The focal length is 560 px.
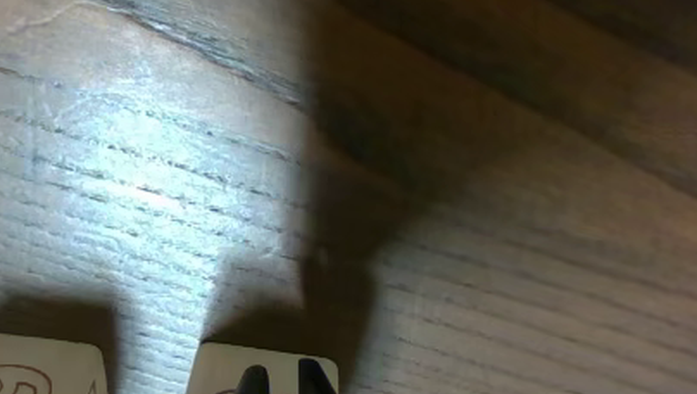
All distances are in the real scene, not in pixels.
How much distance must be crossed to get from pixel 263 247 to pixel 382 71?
3.9 cm

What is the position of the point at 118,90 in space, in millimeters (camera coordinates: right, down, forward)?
(-37, -17, 86)

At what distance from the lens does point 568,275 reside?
0.107 metres

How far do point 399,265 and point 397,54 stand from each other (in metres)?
0.039

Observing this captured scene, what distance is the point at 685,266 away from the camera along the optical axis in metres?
0.107

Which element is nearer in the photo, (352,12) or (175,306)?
(352,12)

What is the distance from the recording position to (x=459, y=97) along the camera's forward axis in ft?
0.292

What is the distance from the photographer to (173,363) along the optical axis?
0.118 metres

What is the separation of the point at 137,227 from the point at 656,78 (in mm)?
87

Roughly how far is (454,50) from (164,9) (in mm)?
43

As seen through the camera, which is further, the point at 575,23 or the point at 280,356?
the point at 280,356

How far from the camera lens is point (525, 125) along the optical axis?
0.092 m

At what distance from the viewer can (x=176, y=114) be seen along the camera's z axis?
89mm

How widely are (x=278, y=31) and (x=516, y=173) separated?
0.147ft

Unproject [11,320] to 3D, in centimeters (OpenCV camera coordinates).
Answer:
(-7.3, 2.7, 11.1)

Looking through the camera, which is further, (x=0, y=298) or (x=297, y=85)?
(x=0, y=298)

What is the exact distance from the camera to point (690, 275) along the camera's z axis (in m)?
0.108

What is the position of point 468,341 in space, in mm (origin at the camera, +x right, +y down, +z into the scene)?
(23, 29, 116)

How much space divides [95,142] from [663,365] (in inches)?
4.59

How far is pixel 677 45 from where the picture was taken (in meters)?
0.086

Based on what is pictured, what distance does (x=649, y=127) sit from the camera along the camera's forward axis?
0.304 ft
